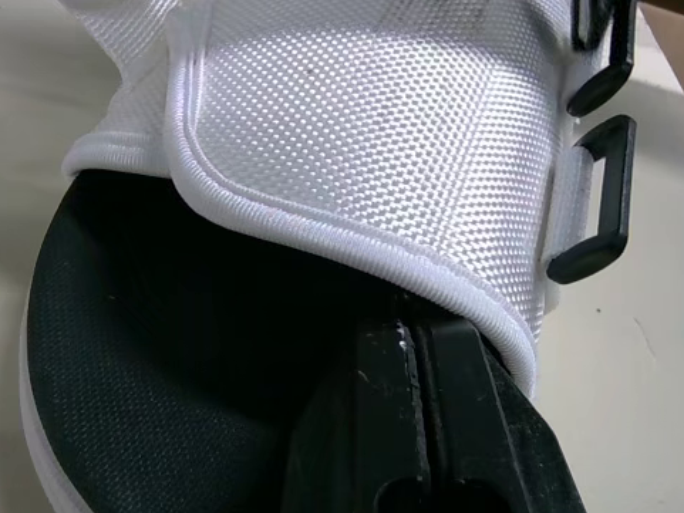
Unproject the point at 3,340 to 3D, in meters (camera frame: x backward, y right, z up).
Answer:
(-0.104, -0.063, -0.016)

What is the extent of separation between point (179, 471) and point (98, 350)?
2.6cm

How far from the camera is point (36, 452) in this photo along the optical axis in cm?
8.5

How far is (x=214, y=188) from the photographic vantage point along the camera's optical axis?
8.4 centimetres

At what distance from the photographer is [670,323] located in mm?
151

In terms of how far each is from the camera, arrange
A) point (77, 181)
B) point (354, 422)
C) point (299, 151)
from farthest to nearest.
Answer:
point (77, 181) → point (299, 151) → point (354, 422)

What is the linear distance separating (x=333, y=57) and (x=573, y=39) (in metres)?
0.059

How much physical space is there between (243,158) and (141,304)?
3.5cm

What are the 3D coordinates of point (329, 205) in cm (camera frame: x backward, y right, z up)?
(-8.0, -0.2, 0.7)

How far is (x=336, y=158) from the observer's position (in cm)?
8.5

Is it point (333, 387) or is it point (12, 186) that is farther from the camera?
point (12, 186)

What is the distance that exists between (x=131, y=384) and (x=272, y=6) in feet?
0.234

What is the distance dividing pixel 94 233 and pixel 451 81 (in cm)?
7.2

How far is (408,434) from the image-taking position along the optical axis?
0.059m

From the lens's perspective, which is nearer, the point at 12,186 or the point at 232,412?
the point at 232,412

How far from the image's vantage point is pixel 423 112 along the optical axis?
0.308ft

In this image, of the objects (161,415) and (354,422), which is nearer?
(354,422)

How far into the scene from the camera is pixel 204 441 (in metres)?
0.086

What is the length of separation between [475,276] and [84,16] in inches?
3.87

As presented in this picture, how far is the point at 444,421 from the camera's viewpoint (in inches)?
2.38

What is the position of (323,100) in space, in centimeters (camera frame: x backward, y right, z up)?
(-9.2, -0.3, 2.5)

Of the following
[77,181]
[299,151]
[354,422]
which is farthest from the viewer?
[77,181]

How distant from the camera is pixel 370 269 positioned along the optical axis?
3.00 inches
